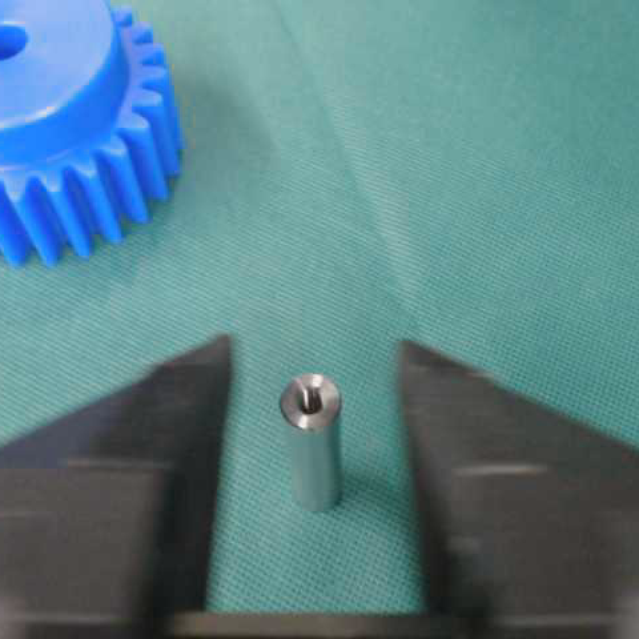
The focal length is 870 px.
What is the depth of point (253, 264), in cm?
23.7
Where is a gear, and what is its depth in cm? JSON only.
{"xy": [32, 120], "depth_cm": 20.7}
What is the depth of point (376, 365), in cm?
22.0
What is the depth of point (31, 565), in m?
0.08
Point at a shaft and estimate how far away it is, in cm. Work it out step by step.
Location: (314, 445)
Edge pixels: (288, 443), (340, 443)
Span in pixels = 340 - 288 = 52 px
Real span ~ 1.0 cm
Depth = focal length * real span / span in pixels = 870 * 1.0 / 52 = 16.7 cm
